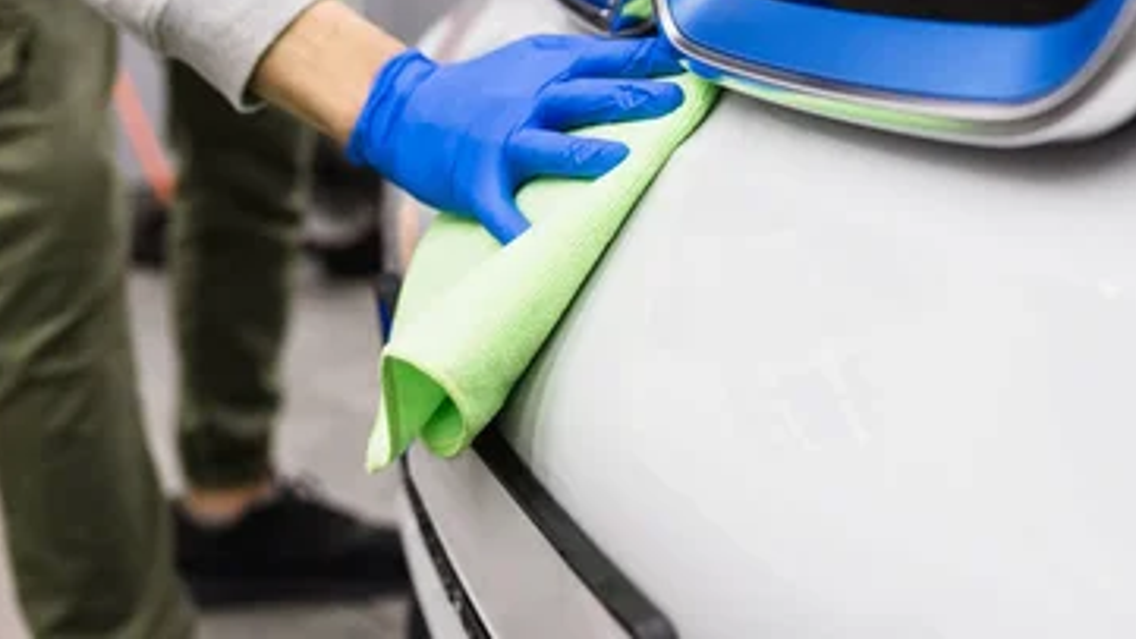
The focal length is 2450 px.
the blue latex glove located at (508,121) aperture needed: 0.3 ft
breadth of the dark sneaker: 0.4 ft
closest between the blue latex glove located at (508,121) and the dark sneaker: the blue latex glove
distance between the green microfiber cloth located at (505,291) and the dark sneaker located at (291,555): 4.0 ft
